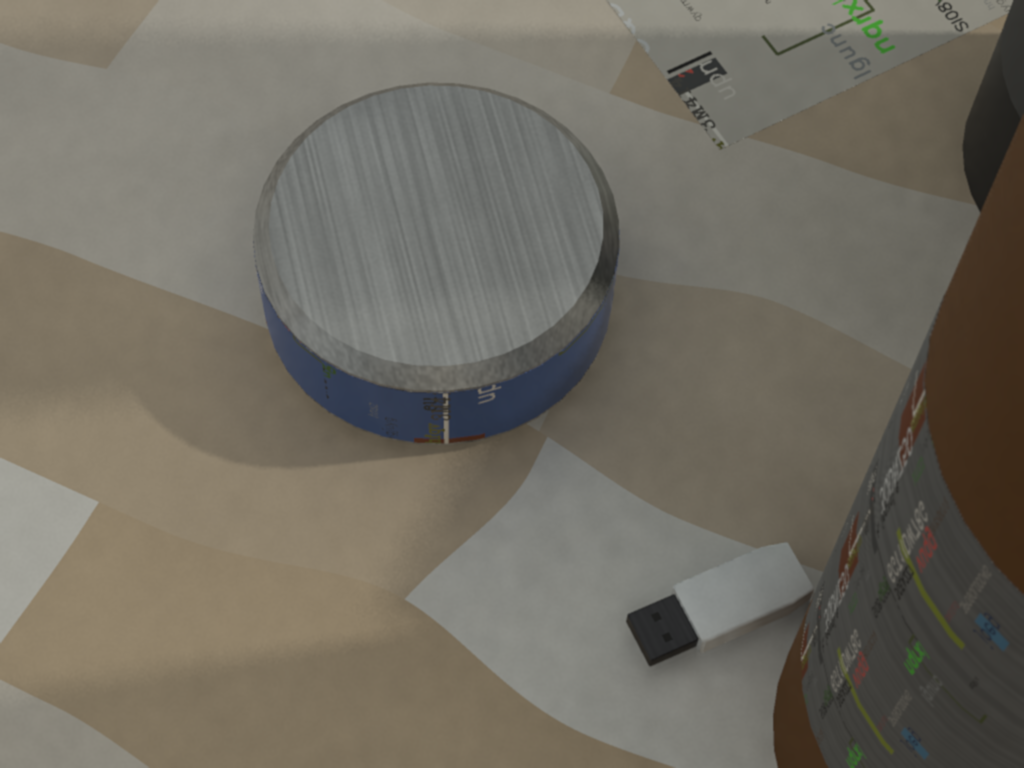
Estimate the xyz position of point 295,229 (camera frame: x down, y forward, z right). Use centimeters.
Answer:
(-3.5, 42.7, -5.0)

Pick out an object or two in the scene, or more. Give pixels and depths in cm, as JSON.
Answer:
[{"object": "USB stick", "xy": [722, 604], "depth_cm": 41.4}]

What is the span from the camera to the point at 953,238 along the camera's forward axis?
1.546 ft

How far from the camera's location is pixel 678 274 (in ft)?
1.523

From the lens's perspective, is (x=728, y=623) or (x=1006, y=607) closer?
(x=1006, y=607)

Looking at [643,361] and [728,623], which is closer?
[728,623]

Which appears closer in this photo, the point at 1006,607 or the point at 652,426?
the point at 1006,607

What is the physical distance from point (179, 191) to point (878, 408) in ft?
0.599

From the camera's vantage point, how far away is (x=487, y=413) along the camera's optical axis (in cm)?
42.5

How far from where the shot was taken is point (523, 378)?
41.8cm

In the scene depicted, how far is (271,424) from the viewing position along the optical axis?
442 millimetres

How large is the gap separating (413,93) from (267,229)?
51mm

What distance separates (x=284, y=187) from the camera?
432 mm

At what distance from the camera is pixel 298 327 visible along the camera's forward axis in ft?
1.369

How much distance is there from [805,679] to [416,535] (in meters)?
0.103

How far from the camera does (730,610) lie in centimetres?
41.4

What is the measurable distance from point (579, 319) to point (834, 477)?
0.073 meters

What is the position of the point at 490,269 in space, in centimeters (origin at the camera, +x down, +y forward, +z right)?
(-2.6, 42.3, -0.5)
